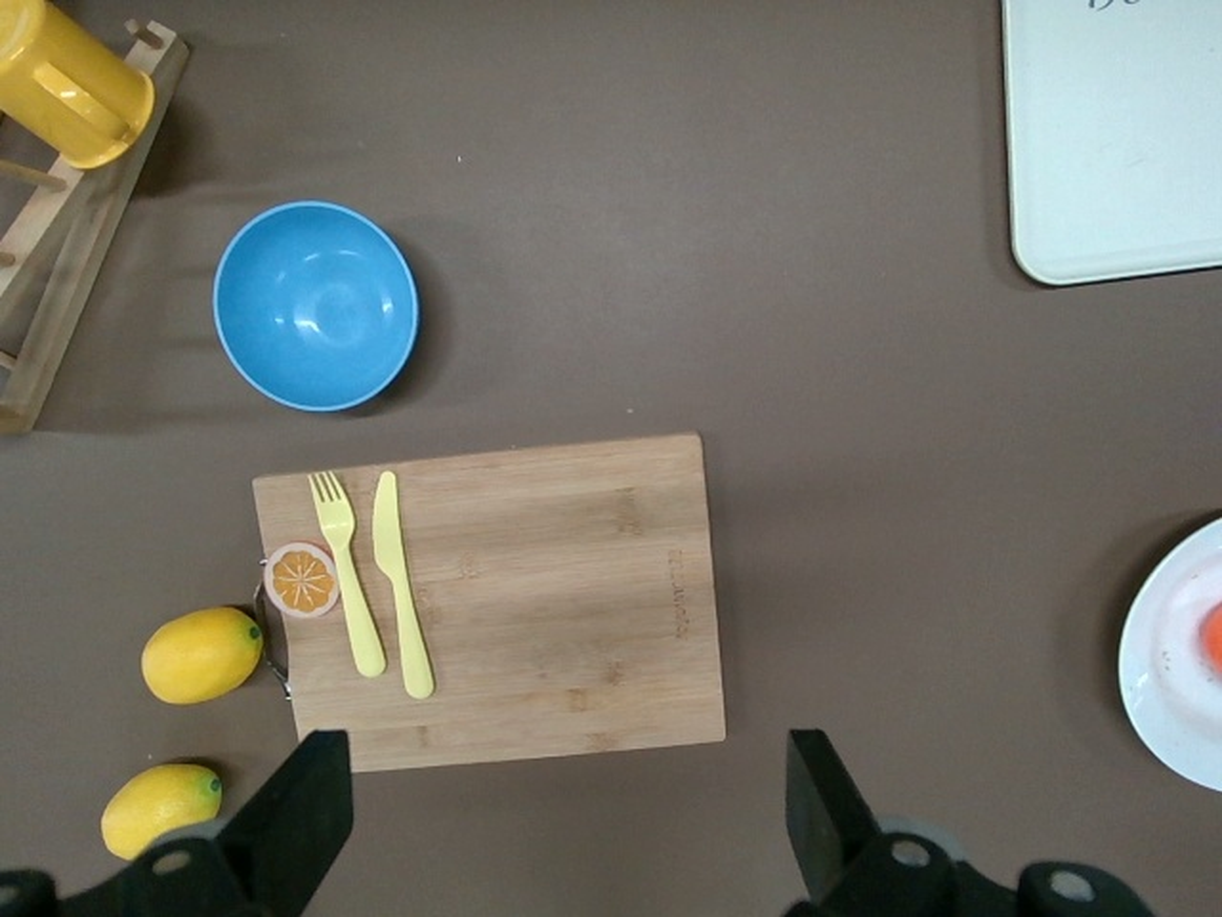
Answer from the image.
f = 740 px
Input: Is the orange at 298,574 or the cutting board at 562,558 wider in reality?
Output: the cutting board
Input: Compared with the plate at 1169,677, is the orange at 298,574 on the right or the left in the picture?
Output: left
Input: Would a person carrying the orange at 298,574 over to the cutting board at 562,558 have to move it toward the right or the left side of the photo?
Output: right
